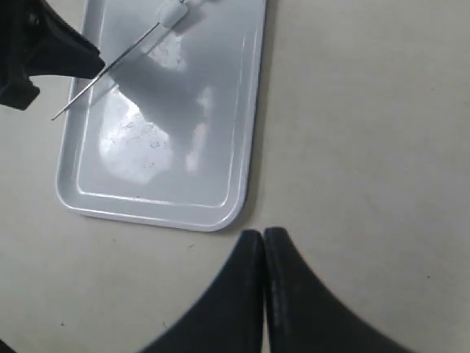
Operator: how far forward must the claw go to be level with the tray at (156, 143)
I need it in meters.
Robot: 0.233 m.
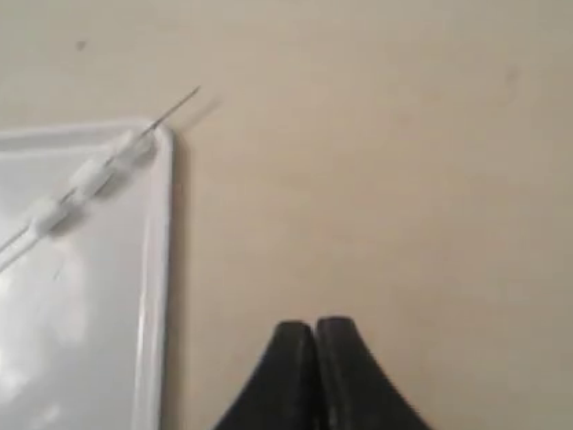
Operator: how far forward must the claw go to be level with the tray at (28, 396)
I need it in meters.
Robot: 0.259 m.
